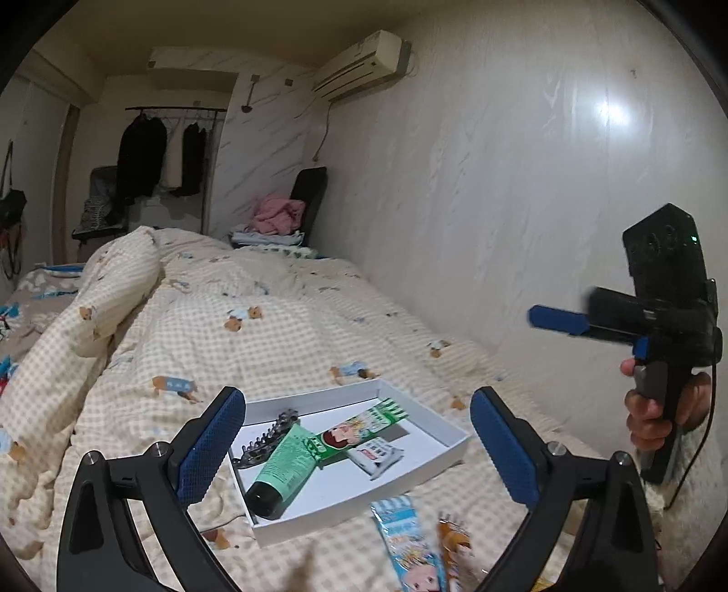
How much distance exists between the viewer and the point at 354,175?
1.351 metres

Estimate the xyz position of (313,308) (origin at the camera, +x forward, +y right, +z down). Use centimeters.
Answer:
(57.6, -8.9, -0.6)

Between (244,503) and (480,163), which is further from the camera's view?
(480,163)

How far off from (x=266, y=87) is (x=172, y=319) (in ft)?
6.629

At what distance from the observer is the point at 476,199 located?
77.7cm

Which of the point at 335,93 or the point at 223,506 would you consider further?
the point at 335,93

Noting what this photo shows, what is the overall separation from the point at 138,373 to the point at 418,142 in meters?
1.146

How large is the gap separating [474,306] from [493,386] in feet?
0.896

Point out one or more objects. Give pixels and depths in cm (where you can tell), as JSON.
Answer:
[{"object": "dark hair clip", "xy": [266, 440], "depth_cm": 29.7}, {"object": "green tube", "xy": [285, 469], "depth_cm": 24.2}, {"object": "checked duvet", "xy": [296, 328], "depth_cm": 50.7}, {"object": "small white sachet", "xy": [376, 456], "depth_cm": 28.9}, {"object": "orange packet", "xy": [455, 547]}, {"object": "wall", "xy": [523, 205], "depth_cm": 64.3}]

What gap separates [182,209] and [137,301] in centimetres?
199.1

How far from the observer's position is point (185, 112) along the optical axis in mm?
1511

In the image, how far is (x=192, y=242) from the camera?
99.6cm

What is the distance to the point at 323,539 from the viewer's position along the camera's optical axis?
178mm

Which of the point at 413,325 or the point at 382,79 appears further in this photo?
the point at 382,79

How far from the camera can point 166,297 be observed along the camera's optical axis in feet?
2.046

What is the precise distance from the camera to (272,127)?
1.690m

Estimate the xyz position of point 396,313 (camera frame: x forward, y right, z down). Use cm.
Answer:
(94.8, 13.6, 0.8)

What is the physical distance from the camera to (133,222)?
1781 mm
